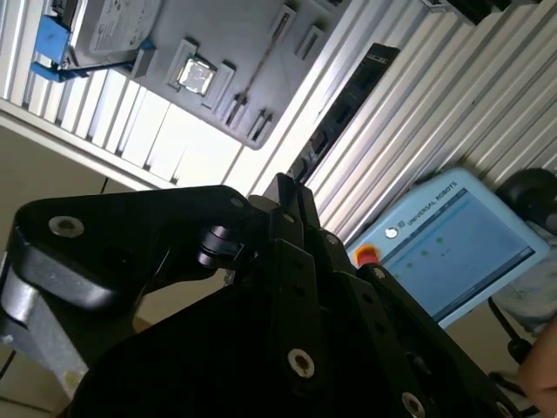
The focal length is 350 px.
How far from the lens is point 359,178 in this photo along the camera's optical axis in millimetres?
466

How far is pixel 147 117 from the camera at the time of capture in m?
0.430

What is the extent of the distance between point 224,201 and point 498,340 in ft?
6.607

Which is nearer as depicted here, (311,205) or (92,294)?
(92,294)

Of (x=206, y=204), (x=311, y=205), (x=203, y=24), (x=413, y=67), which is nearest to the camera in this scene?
(x=206, y=204)

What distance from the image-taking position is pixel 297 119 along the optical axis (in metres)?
0.430

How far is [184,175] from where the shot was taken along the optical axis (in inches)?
18.39

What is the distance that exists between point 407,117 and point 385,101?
3.6 cm

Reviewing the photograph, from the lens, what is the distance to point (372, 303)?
0.293 ft

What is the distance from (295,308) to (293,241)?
3.2 centimetres

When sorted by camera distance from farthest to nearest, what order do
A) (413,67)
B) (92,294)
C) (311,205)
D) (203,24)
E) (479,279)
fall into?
1. (479,279)
2. (413,67)
3. (203,24)
4. (311,205)
5. (92,294)

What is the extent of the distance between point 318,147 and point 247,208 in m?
0.057

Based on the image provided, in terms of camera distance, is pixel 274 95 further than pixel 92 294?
Yes

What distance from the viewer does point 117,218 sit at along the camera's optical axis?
8.1 centimetres

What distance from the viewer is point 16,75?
1.339 ft

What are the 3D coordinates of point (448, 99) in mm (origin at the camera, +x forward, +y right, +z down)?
(417, 208, -133)

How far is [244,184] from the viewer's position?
18.64 inches

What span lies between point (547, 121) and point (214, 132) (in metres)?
0.420

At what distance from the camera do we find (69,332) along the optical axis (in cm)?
6.3

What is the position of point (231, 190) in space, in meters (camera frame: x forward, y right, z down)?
(0.116, -0.016, -0.006)

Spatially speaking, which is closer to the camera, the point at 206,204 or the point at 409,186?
the point at 206,204

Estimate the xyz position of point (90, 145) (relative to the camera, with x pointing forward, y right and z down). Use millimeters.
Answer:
(448, -245, -82)

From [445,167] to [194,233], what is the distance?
1.429 feet
